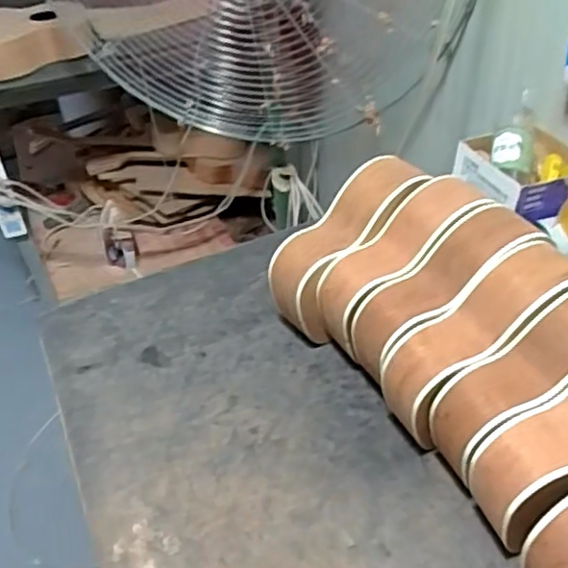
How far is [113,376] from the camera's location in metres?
0.757

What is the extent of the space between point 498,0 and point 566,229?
41.8 cm

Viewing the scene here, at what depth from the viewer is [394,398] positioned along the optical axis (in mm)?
614

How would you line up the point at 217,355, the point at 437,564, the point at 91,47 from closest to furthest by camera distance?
the point at 437,564
the point at 217,355
the point at 91,47

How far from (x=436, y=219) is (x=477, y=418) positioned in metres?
0.235

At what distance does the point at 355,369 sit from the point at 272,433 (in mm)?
129

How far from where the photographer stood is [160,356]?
77.7 centimetres

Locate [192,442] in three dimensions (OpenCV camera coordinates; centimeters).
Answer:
(-9.8, 17.2, 68.3)

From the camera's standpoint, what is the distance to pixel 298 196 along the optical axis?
1.514 m

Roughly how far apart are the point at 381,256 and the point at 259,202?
4.553ft

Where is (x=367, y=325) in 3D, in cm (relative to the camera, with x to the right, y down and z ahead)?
(8.5, 4.2, 63.5)

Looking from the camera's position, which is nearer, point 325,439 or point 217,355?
point 325,439

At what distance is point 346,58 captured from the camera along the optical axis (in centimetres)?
115.0

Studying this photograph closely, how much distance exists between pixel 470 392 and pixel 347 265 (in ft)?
0.679

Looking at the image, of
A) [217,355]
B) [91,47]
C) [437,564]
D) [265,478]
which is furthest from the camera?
[91,47]

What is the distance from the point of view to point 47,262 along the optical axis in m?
1.974

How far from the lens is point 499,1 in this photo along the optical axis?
102.9cm

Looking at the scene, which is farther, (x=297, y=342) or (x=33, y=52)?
(x=33, y=52)

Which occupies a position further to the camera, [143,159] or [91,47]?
[143,159]

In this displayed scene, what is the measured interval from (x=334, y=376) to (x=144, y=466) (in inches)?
9.25

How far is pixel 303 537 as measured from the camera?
0.598m

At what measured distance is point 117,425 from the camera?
2.303ft

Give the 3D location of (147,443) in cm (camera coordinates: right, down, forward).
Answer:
(-14.7, 17.3, 68.5)
